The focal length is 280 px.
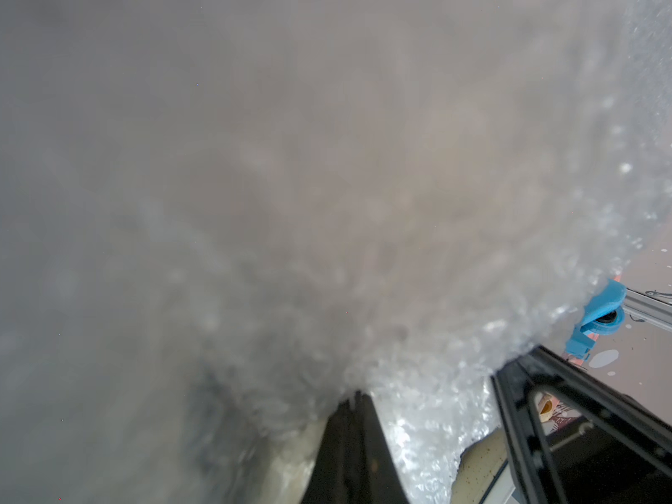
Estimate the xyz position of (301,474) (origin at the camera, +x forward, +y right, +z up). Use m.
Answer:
(0.105, -0.012, -0.076)

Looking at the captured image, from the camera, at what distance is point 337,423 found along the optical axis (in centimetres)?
7.9

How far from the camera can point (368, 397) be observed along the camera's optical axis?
0.09 metres

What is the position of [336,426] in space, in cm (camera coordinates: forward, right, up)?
(7.8, 0.0, -4.5)

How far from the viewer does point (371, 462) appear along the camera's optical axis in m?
0.07

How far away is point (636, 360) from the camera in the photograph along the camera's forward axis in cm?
60.9

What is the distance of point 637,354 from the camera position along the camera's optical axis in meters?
0.61

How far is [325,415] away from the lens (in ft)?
0.34

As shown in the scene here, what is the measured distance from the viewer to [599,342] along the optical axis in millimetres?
660

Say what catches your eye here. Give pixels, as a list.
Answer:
- bubble wrap (297, 196)

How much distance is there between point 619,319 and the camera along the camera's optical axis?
0.32m
